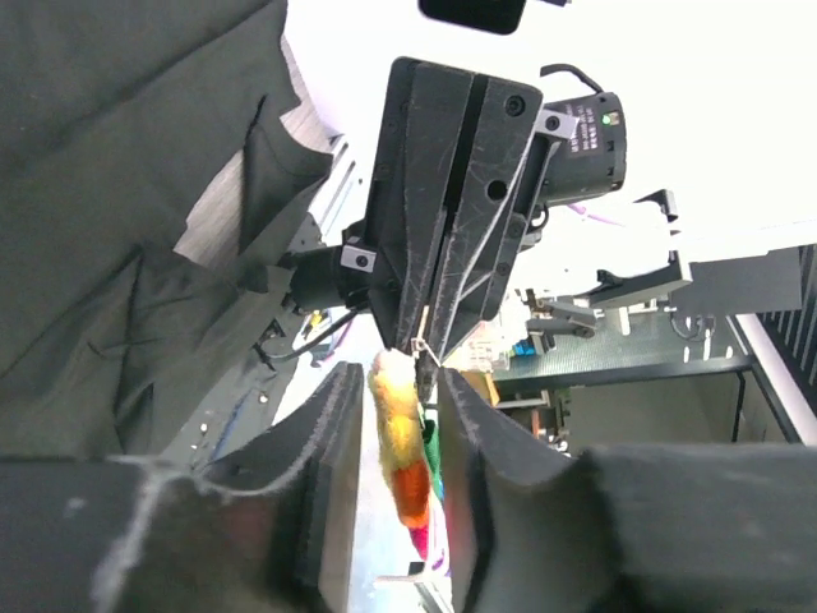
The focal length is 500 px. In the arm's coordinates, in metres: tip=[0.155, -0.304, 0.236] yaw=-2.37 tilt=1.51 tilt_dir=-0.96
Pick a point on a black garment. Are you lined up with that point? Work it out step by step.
Black garment: pixel (120, 331)
Going straight down, the gripper lands at: (398, 370)
Error right in the picture ≈ 0.070 m (measured in the arm's xy plane; from this camera angle, the point appears left of the landing spot)
Error up in the picture ≈ 0.085 m
Picture right, in the arm's axes = (cos(yaw), sin(yaw)) = (cos(-2.37), sin(-2.37)) = (-0.717, -0.697)
Picture up, in the arm's axes = (-sin(yaw), cos(yaw)) = (0.697, -0.717)
Move = error right × picture right + error up × picture up = 0.070 × (-0.717, -0.697) + 0.085 × (0.697, -0.717) = (0.009, -0.110) m
New position = tip + move = (0.155, -0.304) + (0.009, -0.110) = (0.164, -0.414) m
Distance to move = √(0.009² + (-0.110)²) = 0.110 m
Lined up (within 0.02 m)? 0.110 ≥ 0.02, so no
